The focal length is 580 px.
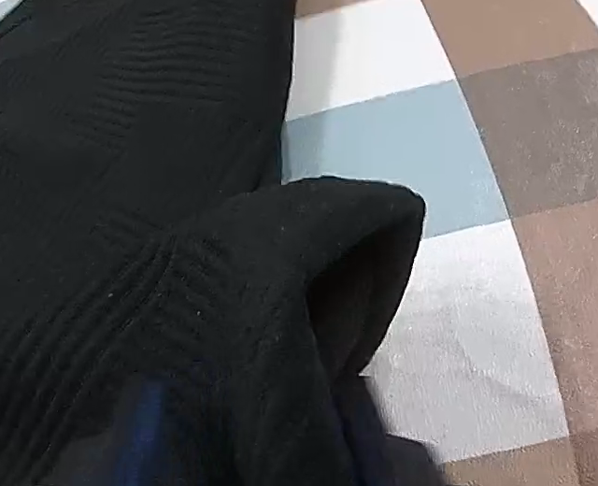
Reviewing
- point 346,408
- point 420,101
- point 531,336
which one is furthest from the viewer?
point 420,101

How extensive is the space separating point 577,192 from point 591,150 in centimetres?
1.8

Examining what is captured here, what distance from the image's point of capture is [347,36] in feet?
0.726

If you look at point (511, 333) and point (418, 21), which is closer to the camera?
point (511, 333)

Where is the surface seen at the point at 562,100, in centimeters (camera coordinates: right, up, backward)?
(8.9, 4.8, -17.4)

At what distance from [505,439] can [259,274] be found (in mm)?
71

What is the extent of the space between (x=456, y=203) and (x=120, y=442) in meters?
0.115

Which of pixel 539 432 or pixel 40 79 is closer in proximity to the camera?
pixel 539 432

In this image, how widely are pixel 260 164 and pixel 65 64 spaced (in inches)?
5.39

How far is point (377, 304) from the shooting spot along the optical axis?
0.427ft

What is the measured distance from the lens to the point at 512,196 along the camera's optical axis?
0.160 m

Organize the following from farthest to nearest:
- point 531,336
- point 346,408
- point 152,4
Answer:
point 152,4 → point 531,336 → point 346,408

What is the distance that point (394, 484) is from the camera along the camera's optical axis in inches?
3.36

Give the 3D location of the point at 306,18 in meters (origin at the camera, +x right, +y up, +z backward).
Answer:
(0.005, 0.098, -0.236)

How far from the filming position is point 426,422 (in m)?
0.133

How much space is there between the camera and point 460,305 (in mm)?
147

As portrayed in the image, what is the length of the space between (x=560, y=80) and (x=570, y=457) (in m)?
0.125

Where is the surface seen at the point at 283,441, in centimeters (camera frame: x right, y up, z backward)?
(-0.2, -3.5, -9.8)

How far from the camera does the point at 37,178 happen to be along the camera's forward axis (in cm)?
21.2

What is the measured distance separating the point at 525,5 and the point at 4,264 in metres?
0.228

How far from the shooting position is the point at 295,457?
9.7 centimetres

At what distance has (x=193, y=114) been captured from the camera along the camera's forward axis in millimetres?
200

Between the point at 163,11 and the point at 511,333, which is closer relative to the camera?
the point at 511,333
